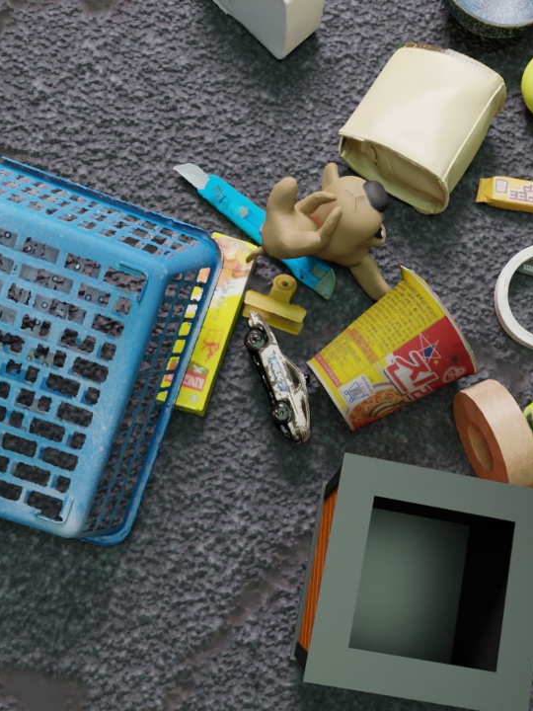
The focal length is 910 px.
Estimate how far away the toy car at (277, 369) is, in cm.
73.1
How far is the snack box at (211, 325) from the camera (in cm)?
74.2
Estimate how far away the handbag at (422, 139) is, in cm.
79.1
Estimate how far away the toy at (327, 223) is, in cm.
73.5
